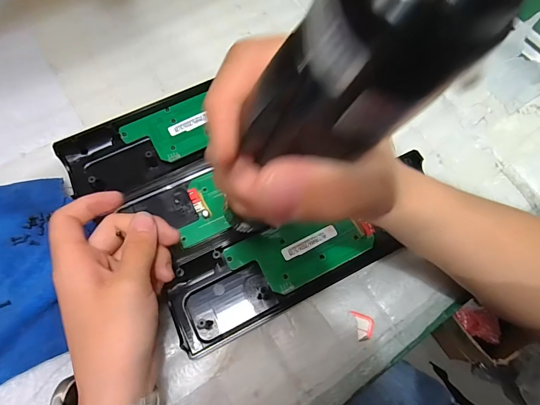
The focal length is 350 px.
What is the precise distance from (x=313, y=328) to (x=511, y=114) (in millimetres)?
293

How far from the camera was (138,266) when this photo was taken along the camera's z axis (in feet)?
0.695

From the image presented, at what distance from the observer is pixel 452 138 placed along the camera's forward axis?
0.341 meters

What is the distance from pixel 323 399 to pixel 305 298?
0.073 metres

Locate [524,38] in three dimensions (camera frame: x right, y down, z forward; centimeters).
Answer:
(28.7, -18.5, 39.7)

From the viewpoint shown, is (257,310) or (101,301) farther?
(257,310)

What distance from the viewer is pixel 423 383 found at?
43.9cm

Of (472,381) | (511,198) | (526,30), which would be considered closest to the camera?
(511,198)

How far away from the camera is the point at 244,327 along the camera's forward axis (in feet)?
0.897

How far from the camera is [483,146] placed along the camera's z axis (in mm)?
341

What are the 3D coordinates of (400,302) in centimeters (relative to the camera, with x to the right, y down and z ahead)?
(10.6, 8.2, 28.7)

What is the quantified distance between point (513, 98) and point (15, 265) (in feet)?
1.585

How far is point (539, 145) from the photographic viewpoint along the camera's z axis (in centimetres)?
34.3

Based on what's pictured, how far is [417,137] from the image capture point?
0.339 meters

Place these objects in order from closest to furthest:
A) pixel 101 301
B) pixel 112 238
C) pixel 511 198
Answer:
pixel 101 301 → pixel 112 238 → pixel 511 198

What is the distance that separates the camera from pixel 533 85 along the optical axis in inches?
14.52

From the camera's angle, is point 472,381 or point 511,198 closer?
point 511,198

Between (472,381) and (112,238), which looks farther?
(472,381)

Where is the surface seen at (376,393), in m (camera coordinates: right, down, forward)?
(0.124, 0.222, 0.409)

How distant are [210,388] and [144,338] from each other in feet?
0.283

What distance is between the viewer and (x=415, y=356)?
38.29 inches

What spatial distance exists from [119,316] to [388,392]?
0.345 m

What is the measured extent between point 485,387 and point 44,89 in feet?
3.941
